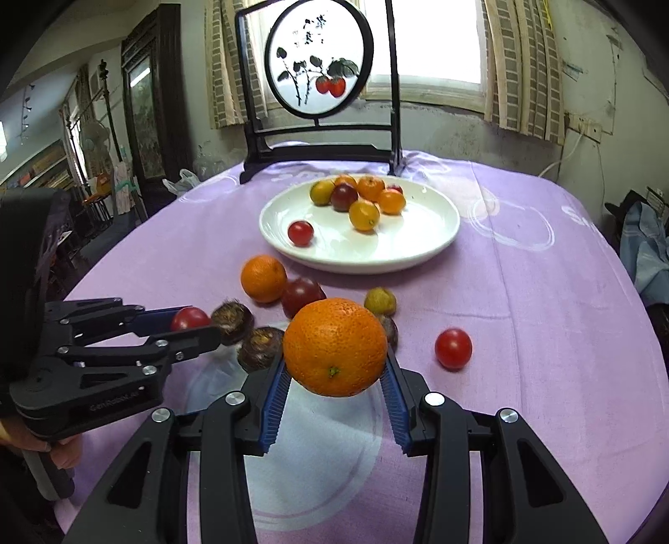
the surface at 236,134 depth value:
1.19 m
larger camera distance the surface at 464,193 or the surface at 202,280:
The surface at 464,193
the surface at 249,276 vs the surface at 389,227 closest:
The surface at 249,276
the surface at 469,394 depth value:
0.16 m
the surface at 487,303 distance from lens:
0.22 m
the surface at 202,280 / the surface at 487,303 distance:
0.31 m
